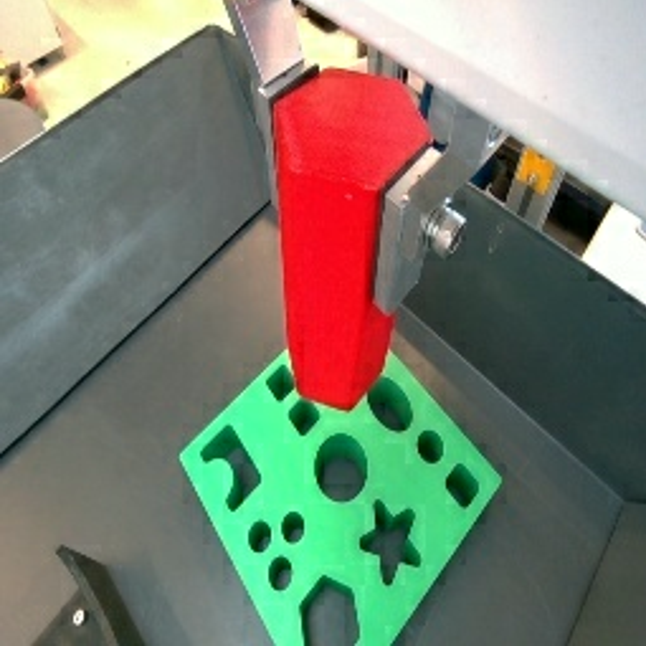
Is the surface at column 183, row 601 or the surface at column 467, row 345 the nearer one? The surface at column 183, row 601.
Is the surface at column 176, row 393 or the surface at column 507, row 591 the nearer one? The surface at column 507, row 591.
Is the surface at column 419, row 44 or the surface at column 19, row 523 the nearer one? The surface at column 419, row 44.
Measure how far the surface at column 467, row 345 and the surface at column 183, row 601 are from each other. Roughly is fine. 37 centimeters.
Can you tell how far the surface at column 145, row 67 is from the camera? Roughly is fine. 53 centimeters.
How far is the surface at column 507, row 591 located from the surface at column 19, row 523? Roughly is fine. 51 centimeters.
